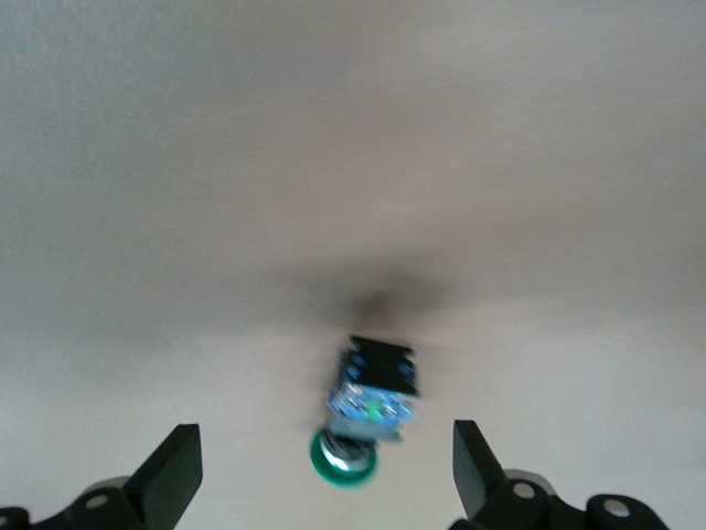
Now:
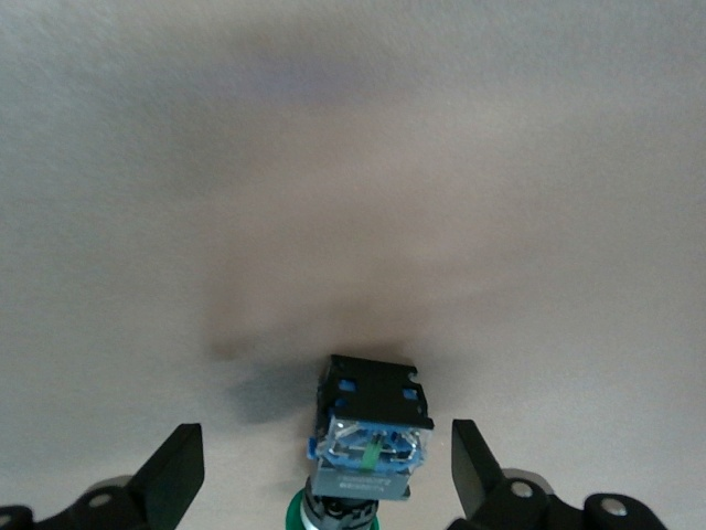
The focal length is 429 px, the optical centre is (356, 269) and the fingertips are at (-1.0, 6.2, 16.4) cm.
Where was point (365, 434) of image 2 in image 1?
[370, 397]
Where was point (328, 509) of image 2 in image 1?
[340, 442]
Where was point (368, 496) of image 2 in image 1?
[371, 439]
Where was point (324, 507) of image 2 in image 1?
[338, 441]
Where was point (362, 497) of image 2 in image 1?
[367, 439]
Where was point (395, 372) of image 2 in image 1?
[395, 352]
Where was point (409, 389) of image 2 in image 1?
[405, 365]
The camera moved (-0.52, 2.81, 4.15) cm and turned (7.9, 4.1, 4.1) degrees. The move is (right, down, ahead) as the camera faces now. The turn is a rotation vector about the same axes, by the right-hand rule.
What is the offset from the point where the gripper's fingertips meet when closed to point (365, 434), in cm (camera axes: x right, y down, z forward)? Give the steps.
Same point in image 1: (370, 397)
Lens distortion: small
Corrected for the turn = (370, 397) rotated by (-7.9, -4.1, -4.1) degrees = (351, 464)
Shift in y = 464 - 434 = 30 px
Pixels from centre = 464 - 269 = 195 px
Depth = (focal length * move down - pixels from centre * move ahead) / shift = (429 * 2.81 - 195 * 4.15) / 30 = (1205.49 - 809.25) / 30 = 396.24 / 30 = 13.2 cm
Right of the camera = (x - centre x) * depth / focal length = (365 - 356) * 13.2 / 429 = 0.3 cm
Down from the camera = (y - centre y) * depth / focal length = (434 - 269) * 13.2 / 429 = 5.1 cm
Offset = (right, down, depth) - fingertips = (0.3, 5.1, 13.2) - (-1.0, 6.2, 16.4) = (1.3, -1.1, -3.2) cm
Between the fingers? maybe
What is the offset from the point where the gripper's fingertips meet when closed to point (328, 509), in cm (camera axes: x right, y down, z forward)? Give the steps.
Same point in image 1: (340, 442)
Lens distortion: small
Corrected for the turn = (340, 442) rotated by (-7.9, -4.1, -4.1) degrees = (322, 518)
Shift in y = 518 - 509 = 9 px, too small to triangulate
Estimated depth ≈ 15.2 cm
Right of the camera = (x - centre x) * depth / focal length = (328 - 356) * 15.2 / 429 = -1.0 cm
Down from the camera = (y - centre y) * depth / focal length = (509 - 269) * 15.2 / 429 = 8.5 cm
Offset = (right, down, depth) - fingertips = (-1.0, 8.5, 15.2) - (-1.0, 6.2, 16.4) = (0.0, 2.3, -1.2) cm
Between the fingers? no
